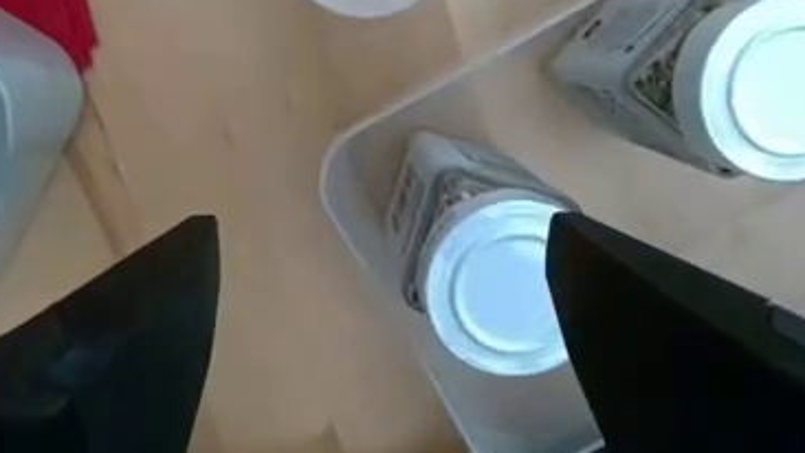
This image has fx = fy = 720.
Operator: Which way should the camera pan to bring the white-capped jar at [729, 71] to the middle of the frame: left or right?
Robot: right
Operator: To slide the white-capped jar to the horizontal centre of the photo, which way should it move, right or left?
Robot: left
